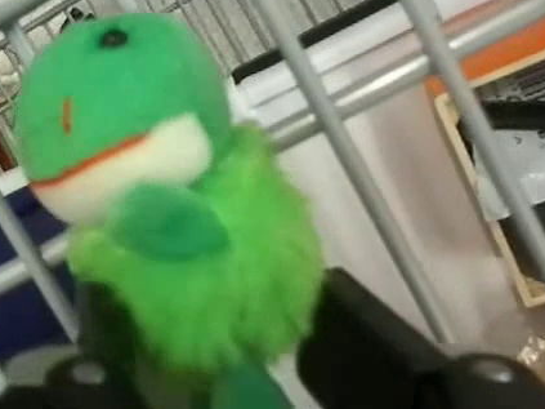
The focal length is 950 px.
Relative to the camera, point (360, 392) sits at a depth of 15.2 cm.
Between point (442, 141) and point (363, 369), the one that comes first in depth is point (363, 369).
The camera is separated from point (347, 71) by 56.9 cm.
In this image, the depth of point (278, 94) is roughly 57.4 cm.
